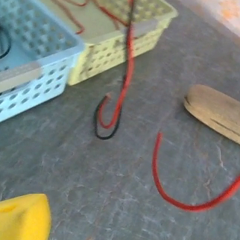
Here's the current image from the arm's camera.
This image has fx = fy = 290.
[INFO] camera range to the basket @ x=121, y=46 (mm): 409
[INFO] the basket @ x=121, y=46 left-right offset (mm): left: 52
